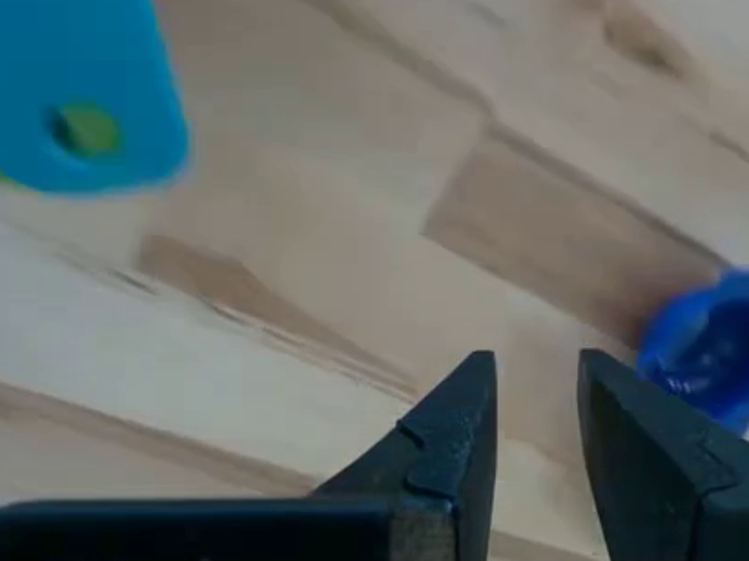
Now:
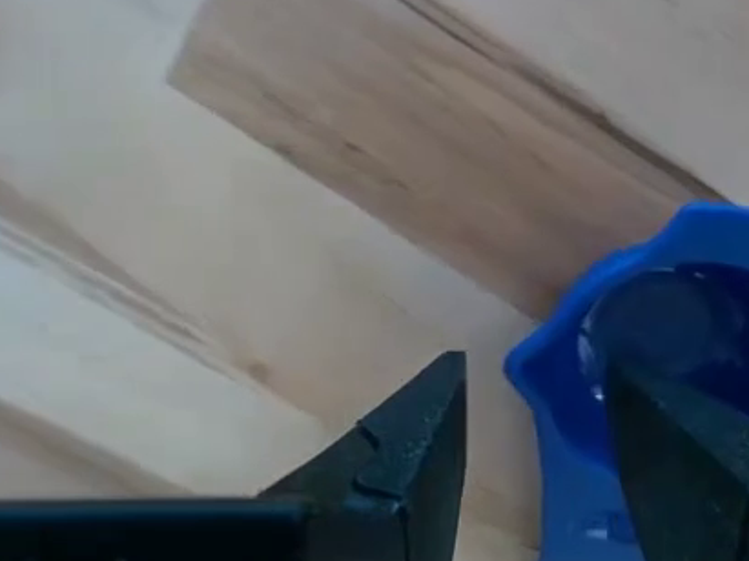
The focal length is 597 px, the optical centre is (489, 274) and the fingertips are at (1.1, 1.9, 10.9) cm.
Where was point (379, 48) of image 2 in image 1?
[543, 199]
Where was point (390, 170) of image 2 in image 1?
[549, 269]
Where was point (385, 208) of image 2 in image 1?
[546, 293]
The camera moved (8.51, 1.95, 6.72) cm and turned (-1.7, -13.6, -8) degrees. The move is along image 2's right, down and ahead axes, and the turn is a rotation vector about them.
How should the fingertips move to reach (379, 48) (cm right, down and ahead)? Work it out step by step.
Same point in image 1: (543, 199)
Lens distortion: small
Corrected for the turn = (543, 199) rotated by (1.7, 13.6, 8) degrees = (704, 195)
Disparity in x = 704 - 379 = 325 px
Pixels from centre = 704 - 489 = 215 px
Depth = (focal length * move right - pixels from centre * move ahead) / disparity = (597 * 8.51 - 215 * 6.72) / 325 = (5080.47 - 1444.8) / 325 = 3635.67 / 325 = 11.2 cm
Right of the camera = (x - centre x) * depth / focal length = (379 - 489) * 11.2 / 597 = -2.1 cm
Down from the camera = (y - centre y) * depth / focal length = (48 - 274) * 11.2 / 597 = -4.2 cm
From the fingertips = (right, down, depth) - fingertips = (-2.1, -4.2, 11.2) - (1.1, 1.9, 10.9) = (-3.2, -6.1, 0.3) cm
Would closing now pinch that exact spot? no
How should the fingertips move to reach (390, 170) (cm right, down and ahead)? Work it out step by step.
Same point in image 1: (549, 269)
Lens distortion: small
Corrected for the turn = (549, 269) rotated by (1.7, 13.6, 8) degrees = (700, 270)
Disparity in x = 700 - 390 = 310 px
Pixels from centre = 700 - 489 = 211 px
Depth = (focal length * move right - pixels from centre * move ahead) / disparity = (597 * 8.51 - 211 * 6.72) / 310 = (5080.47 - 1417.92) / 310 = 3662.55 / 310 = 11.8 cm
Right of the camera = (x - centre x) * depth / focal length = (390 - 489) * 11.8 / 597 = -2.0 cm
Down from the camera = (y - centre y) * depth / focal length = (170 - 274) * 11.8 / 597 = -2.1 cm
From the fingertips = (right, down, depth) - fingertips = (-2.0, -2.1, 11.8) - (1.1, 1.9, 10.9) = (-3.1, -4.0, 0.9) cm
Would closing now pinch that exact spot? no
